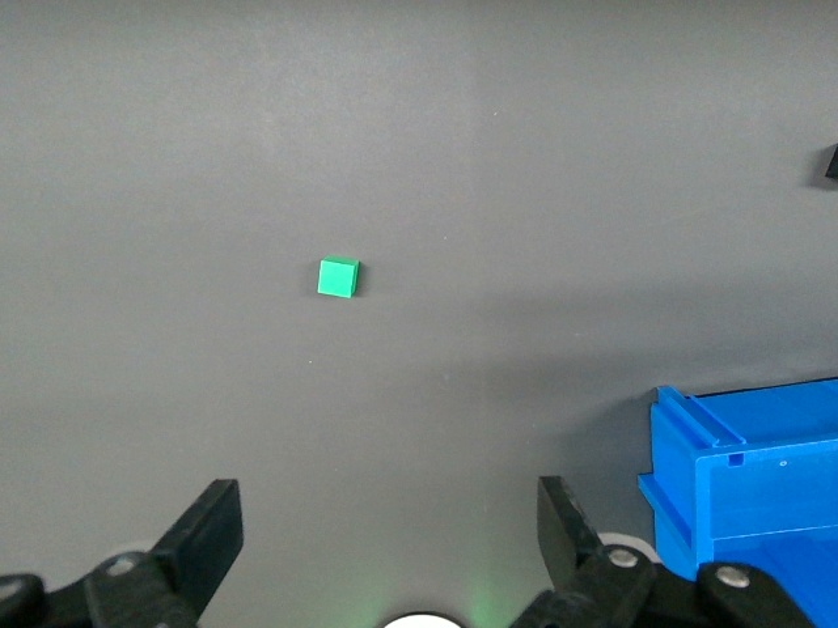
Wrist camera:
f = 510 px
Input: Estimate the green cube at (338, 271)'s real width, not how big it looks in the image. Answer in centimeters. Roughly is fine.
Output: I'd estimate 4 centimeters.
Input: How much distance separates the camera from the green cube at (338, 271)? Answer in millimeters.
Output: It's about 531 millimeters away.
